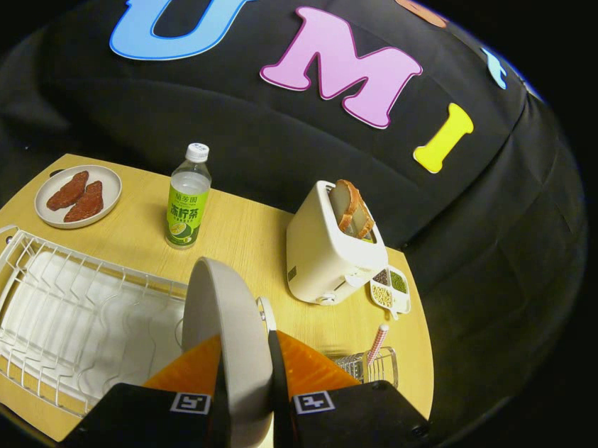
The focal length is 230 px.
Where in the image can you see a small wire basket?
(372, 366)

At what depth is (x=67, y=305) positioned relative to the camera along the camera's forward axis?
0.181 m

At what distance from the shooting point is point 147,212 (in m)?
0.395

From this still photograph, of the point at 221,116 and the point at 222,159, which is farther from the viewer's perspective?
the point at 222,159

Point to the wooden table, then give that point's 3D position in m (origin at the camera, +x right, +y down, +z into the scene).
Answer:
(247, 232), at (-0.108, 0.019, 0.486)

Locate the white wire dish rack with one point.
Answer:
[56,316]

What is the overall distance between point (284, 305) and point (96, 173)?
0.539 m

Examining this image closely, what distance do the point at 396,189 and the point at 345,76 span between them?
17.24 inches

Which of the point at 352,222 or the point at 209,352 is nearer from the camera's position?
the point at 209,352

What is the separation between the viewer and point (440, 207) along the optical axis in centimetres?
82.6

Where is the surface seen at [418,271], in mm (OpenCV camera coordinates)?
(562, 231, 956)

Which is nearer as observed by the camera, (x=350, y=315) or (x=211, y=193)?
(x=350, y=315)

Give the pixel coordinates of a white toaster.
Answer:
(329, 249)

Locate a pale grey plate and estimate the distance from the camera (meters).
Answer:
(228, 331), 0.100 meters

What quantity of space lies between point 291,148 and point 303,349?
0.534 m

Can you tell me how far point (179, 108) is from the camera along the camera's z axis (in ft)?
1.375

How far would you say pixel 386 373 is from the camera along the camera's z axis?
0.366m

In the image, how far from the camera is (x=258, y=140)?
524mm

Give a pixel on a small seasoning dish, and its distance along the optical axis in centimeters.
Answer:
[390, 288], 54.2 centimeters

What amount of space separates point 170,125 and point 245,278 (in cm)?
44.2

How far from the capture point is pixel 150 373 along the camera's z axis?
186mm

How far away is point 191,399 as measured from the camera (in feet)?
0.167

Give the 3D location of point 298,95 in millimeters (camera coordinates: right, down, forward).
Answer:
(15, -334, 451)
